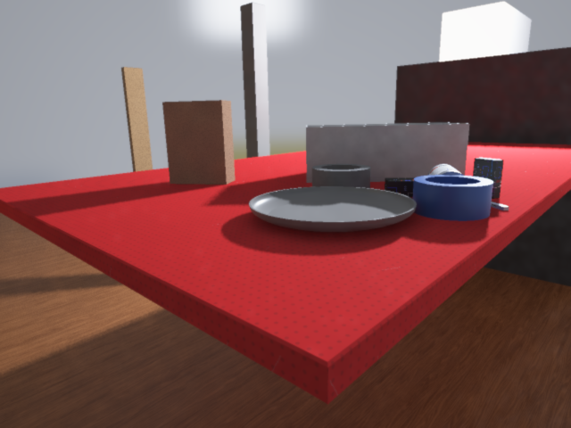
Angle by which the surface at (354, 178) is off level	90 deg
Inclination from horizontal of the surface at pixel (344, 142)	90 deg
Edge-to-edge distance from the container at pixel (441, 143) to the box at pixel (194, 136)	16.8 cm
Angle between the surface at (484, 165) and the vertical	0 deg
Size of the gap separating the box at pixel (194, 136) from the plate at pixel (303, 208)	24.0 cm
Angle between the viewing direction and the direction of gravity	76 deg
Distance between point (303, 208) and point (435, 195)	19.5 cm
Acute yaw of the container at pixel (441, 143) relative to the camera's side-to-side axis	3 deg
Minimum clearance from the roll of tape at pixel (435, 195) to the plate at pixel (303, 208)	0.7 cm
